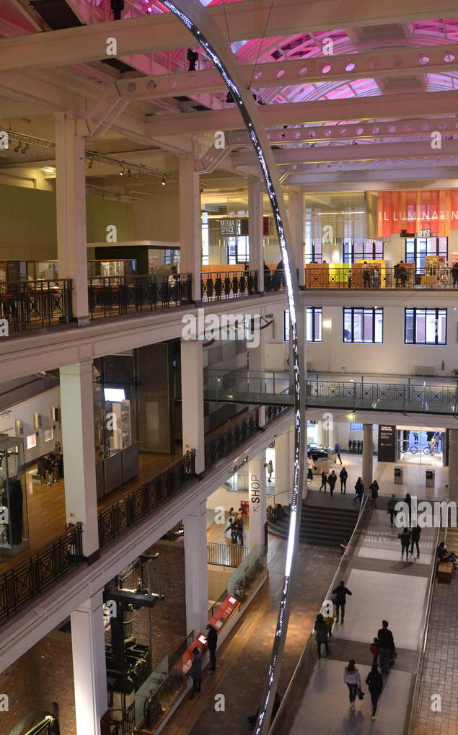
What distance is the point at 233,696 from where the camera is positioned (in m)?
14.7

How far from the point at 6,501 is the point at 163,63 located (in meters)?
8.21

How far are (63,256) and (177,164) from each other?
9.20 metres

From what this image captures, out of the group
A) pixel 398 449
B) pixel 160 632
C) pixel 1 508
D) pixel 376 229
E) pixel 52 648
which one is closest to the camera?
pixel 1 508

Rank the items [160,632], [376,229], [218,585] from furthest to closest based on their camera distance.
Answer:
[376,229] → [218,585] → [160,632]

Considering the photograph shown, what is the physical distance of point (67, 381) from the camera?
38.4ft

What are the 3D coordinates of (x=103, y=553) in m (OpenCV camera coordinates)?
(-2.28, 3.38, 12.27)

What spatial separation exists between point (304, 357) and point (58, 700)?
10.0m

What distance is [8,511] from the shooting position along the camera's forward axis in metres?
10.8

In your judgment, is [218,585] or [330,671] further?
[218,585]

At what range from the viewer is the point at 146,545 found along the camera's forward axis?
13.8 meters

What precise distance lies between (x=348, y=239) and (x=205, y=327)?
60.5 ft

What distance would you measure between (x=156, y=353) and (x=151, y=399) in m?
1.27

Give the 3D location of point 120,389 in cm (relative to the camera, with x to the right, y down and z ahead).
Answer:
(-292, 58, 1817)

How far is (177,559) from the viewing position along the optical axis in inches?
694

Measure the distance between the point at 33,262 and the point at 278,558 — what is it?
510 inches

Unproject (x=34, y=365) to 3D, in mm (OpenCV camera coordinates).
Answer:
(-2990, -35, 10331)

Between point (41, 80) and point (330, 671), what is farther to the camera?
point (330, 671)

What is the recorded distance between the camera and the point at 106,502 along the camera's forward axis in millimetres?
13985

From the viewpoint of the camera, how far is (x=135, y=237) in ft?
84.0

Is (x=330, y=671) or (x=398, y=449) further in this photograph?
(x=398, y=449)

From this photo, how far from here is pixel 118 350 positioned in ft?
43.1

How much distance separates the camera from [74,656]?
11970 mm
